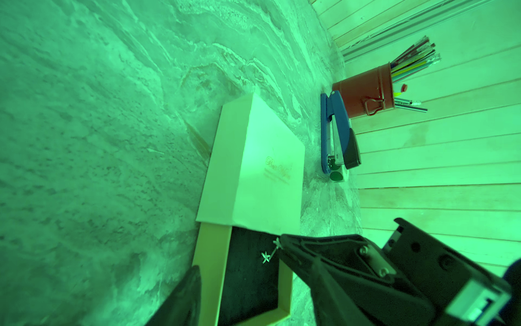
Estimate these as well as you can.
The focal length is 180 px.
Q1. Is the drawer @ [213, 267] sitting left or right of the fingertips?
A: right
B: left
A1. B: left

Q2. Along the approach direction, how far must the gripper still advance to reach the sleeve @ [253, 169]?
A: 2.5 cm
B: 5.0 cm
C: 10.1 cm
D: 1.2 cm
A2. B: 5.0 cm

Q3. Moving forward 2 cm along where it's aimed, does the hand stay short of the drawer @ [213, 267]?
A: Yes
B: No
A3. B: No

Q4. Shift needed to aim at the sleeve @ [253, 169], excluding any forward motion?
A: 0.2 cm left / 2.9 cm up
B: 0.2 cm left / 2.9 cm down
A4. A: 0.2 cm left / 2.9 cm up

